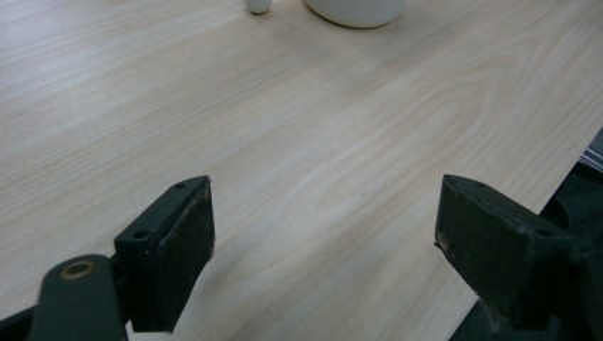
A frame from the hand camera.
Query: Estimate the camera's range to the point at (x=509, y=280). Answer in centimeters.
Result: 6.9 cm.
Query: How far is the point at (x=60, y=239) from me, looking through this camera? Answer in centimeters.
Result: 11.1 cm.
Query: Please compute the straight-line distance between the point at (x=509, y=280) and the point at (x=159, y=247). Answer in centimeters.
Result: 7.7 cm.
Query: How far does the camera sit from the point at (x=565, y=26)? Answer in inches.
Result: 9.0 in.
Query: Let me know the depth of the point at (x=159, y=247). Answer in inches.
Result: 2.5 in.
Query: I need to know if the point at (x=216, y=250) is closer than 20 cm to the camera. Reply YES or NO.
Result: YES.
